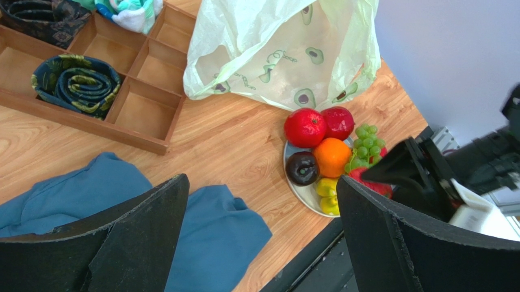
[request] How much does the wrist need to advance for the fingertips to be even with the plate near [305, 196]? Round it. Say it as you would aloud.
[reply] Seventeen centimetres
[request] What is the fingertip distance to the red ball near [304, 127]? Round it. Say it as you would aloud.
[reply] Thirty-four centimetres
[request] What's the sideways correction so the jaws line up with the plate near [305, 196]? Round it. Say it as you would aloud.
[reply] Eight centimetres to the right
